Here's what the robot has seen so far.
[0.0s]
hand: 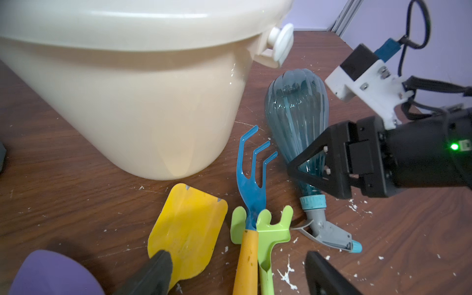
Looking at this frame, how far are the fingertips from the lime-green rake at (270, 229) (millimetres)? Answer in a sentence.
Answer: The straight-line distance between the gripper tips and the lime-green rake at (270, 229) is 109mm.
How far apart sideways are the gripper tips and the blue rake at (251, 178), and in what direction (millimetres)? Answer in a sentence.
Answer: The lateral move that lines the hand up with the blue rake at (251, 178) is 20mm right.
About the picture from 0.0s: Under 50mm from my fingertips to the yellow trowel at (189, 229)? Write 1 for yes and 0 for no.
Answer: 0
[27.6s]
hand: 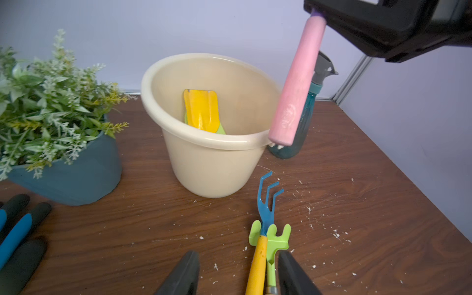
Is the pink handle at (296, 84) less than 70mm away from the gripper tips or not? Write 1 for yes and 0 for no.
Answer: 0
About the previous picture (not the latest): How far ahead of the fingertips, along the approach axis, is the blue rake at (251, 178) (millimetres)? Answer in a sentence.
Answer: Looking down the gripper's axis, the fingertips are behind the blue rake at (251, 178) by 115mm.
